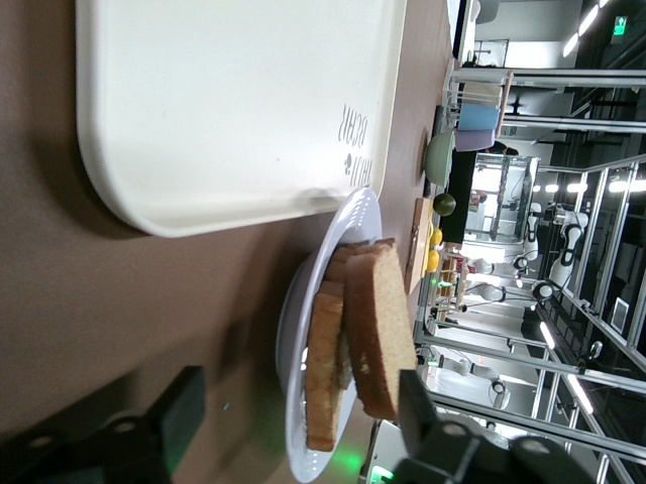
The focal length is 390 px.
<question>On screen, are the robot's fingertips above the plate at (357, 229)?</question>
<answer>No.</answer>
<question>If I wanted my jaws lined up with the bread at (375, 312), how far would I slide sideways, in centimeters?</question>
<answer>Estimate: 3.8 cm right.</answer>
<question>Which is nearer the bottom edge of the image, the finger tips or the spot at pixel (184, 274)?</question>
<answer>The finger tips are closer to the bottom edge than the spot at pixel (184, 274).</answer>
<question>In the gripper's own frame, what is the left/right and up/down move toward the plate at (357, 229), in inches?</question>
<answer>You'd move 1.4 in right and 2.5 in up.</answer>
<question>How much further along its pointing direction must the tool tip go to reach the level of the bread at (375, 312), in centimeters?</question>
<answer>About 6.0 cm.</answer>
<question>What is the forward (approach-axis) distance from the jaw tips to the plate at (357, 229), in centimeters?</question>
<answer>Roughly 15.1 cm ahead of the tips.</answer>
